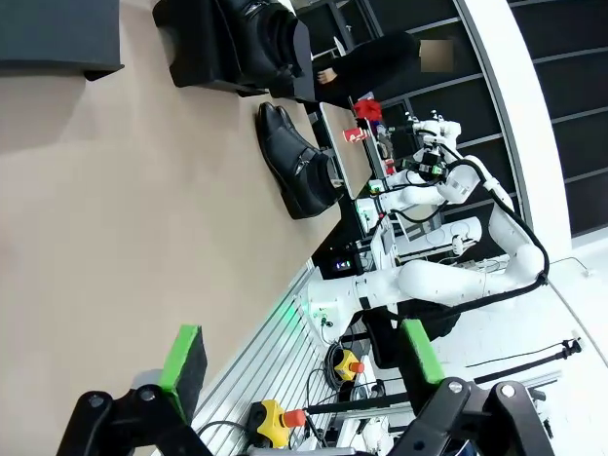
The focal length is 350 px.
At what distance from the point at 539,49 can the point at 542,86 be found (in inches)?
19.37

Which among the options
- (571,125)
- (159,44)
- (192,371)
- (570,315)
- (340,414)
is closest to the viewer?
(192,371)

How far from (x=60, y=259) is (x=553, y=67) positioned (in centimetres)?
502.1

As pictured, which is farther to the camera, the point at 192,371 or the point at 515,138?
the point at 515,138

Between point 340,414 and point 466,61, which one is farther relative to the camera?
point 466,61

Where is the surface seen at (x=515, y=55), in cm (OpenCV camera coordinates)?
(266.1, -218.5, 350.7)

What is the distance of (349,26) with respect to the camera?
4.432 m

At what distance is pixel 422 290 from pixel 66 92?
88.9 cm

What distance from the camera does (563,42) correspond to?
10.381 ft

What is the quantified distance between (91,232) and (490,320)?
3.965m

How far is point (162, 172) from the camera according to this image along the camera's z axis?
1.375ft

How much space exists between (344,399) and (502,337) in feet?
9.070

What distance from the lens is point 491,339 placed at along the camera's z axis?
3.112 m

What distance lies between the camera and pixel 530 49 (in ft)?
11.134

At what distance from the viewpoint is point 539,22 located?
3.219 metres

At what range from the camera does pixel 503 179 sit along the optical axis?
13.748 feet

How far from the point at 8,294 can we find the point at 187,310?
0.729ft

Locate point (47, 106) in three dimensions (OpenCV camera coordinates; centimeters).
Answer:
(-25.2, -12.1, 26.8)

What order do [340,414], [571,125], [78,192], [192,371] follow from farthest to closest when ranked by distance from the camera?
[571,125] → [340,414] → [78,192] → [192,371]

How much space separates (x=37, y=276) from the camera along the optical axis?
23.2 cm

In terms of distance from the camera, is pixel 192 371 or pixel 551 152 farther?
pixel 551 152

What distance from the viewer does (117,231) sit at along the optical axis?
0.331 meters

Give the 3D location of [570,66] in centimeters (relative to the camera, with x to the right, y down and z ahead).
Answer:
(339.2, -207.1, 323.7)
